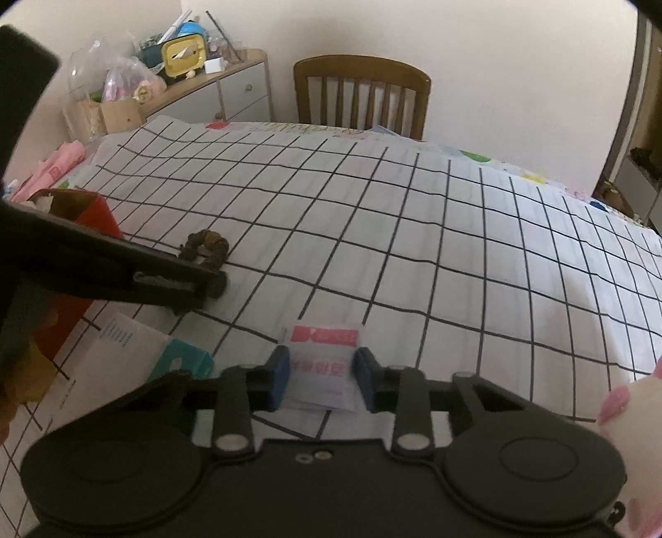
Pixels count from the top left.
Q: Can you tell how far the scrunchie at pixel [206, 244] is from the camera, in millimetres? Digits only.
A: 227
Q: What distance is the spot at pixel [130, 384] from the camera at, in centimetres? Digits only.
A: 13.8
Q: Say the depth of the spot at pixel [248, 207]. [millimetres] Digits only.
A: 272
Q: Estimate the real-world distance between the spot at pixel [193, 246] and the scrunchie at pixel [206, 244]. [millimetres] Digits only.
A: 13
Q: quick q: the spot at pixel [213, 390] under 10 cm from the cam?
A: yes
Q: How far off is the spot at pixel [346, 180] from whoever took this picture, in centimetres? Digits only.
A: 29.3
